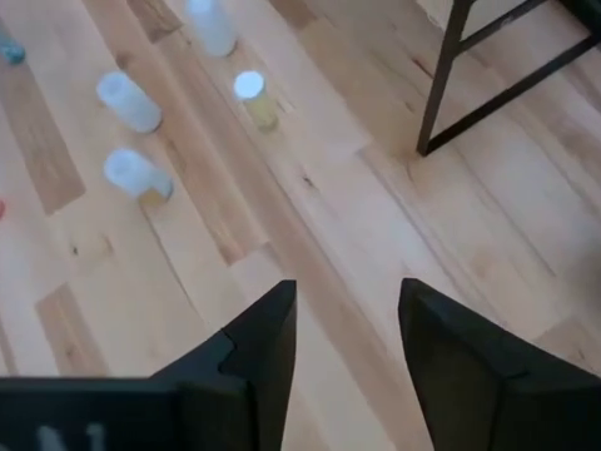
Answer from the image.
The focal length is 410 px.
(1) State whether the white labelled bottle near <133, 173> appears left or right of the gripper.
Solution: left
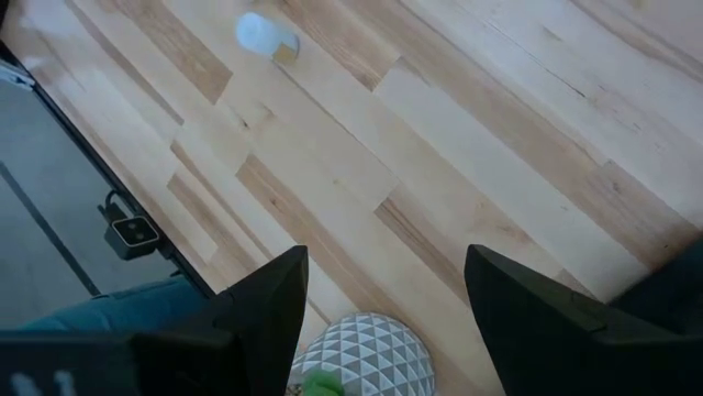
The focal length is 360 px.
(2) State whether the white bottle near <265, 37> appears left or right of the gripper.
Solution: left
